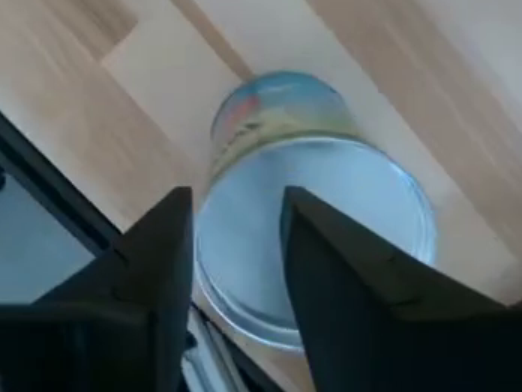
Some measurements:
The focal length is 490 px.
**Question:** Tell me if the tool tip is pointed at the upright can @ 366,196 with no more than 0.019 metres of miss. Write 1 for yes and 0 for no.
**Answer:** 0

